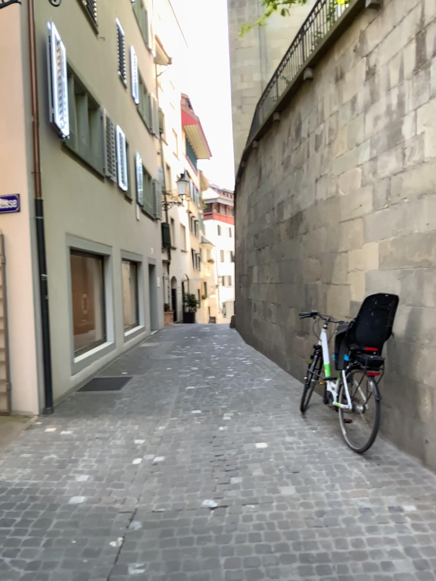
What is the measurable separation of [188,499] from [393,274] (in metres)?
2.43

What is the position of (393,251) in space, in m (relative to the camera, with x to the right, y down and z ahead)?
(1.47, -0.31, 4.03)

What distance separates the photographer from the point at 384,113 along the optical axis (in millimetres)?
4223

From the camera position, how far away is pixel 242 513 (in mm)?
3088

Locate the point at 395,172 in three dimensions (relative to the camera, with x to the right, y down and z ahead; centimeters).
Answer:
(148, -97, 399)

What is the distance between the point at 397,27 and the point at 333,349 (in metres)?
2.87

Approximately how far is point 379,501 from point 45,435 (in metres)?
3.11

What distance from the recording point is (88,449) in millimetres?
4285

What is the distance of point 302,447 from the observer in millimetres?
4098

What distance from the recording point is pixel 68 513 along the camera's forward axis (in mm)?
3193

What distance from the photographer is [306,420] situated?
480 centimetres

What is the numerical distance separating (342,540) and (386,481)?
804mm

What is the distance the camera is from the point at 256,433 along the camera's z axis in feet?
14.8

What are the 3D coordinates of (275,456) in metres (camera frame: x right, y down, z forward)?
(0.46, 1.39, 3.95)

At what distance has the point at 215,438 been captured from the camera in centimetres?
448

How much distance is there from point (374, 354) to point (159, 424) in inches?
91.7

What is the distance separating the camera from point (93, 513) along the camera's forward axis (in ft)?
10.5

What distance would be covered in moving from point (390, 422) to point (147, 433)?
228cm
